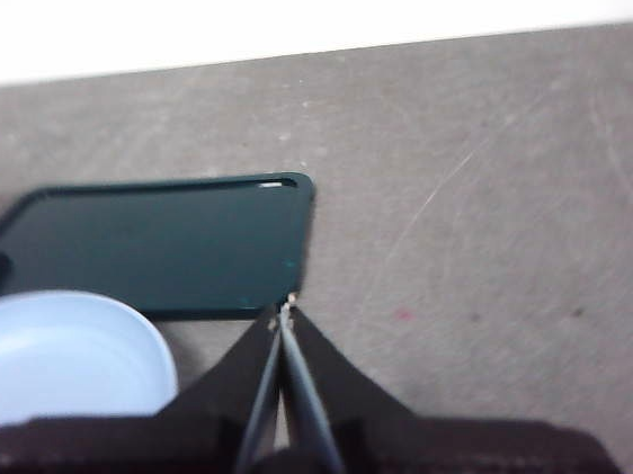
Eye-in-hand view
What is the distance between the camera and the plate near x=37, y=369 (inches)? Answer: In this image, the depth of the plate near x=37, y=369 is roughly 11.6 in.
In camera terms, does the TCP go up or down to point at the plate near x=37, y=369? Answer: In this camera frame, the fingers aim at the plate near x=37, y=369 once they move down.
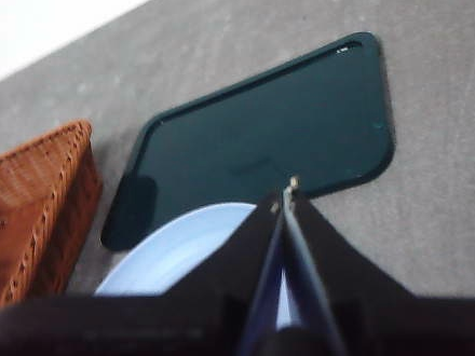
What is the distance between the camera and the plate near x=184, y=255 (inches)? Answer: In this image, the depth of the plate near x=184, y=255 is roughly 13.9 in.
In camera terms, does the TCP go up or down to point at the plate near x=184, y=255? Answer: In this camera frame, the fingers aim at the plate near x=184, y=255 once they move down.
